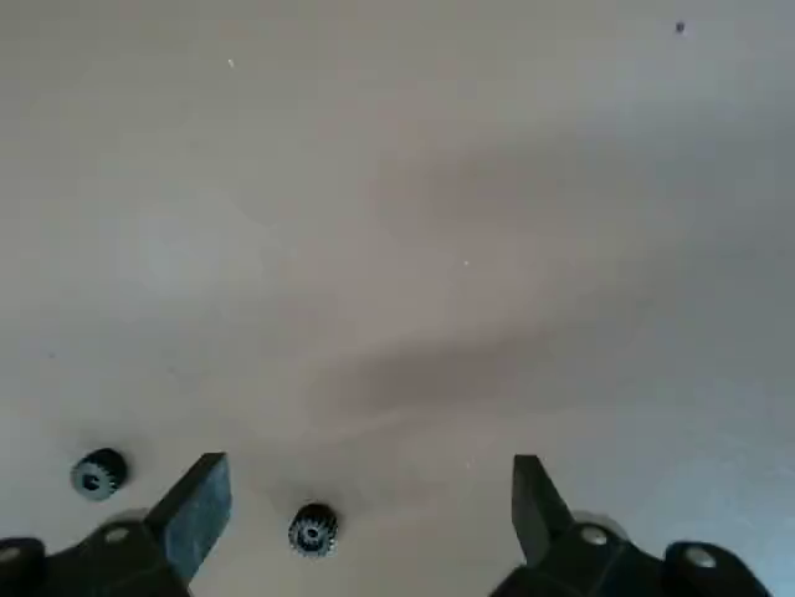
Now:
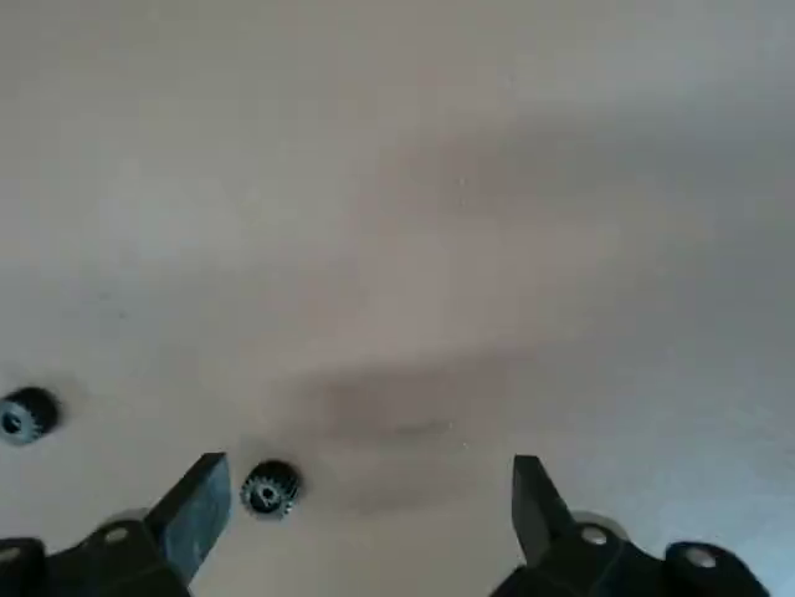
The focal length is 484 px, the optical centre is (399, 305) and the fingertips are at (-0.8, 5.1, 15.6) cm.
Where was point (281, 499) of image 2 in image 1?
[324, 537]
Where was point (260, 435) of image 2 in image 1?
[301, 479]
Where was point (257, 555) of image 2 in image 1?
[305, 588]
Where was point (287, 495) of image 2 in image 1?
[329, 534]
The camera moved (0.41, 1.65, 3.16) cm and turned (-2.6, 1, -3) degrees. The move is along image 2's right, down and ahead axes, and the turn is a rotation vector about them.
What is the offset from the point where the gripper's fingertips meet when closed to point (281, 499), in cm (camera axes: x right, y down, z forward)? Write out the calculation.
Same point in image 1: (324, 537)
Lens distortion: small
With the camera's turn undone = (324, 537) rotated by (2.6, -1, 3) degrees = (306, 507)
Parallax in x = 306 - 281 = 25 px
Pixels from centre = 306 - 399 = -93 px
Depth = (focal length * move right - pixels from centre * move ahead) / parallax = (484 * 0.41 - (-93) * 3.16) / 25 = (198.44 - (-293.88)) / 25 = 492.32 / 25 = 19.7 cm
Right of the camera = (x - centre x) * depth / focal length = (281 - 399) * 19.7 / 484 = -4.8 cm
Down from the camera = (y - centre y) * depth / focal length = (499 - 305) * 19.7 / 484 = 7.9 cm
Offset = (right, down, depth) - fingertips = (-4.8, 7.9, 19.7) - (-0.8, 5.1, 15.6) = (-4.0, 2.8, 4.1) cm
Between the fingers? no
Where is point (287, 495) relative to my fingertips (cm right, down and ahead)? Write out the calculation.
Same point in image 1: (329, 534)
Lens distortion: small
With the camera's turn undone = (329, 534) rotated by (2.6, -1, 3) degrees = (311, 504)
Parallax in x = 311 - 287 = 24 px
Pixels from centre = 311 - 399 = -88 px
Depth = (focal length * move right - pixels from centre * move ahead) / parallax = (484 * 0.41 - (-88) * 3.16) / 24 = (198.44 - (-278.08)) / 24 = 476.52 / 24 = 19.9 cm
Right of the camera = (x - centre x) * depth / focal length = (287 - 399) * 19.9 / 484 = -4.6 cm
Down from the camera = (y - centre y) * depth / focal length = (495 - 305) * 19.9 / 484 = 7.8 cm
Offset = (right, down, depth) - fingertips = (-4.6, 7.8, 19.9) - (-0.8, 5.1, 15.6) = (-3.8, 2.7, 4.3) cm
Between the fingers? no
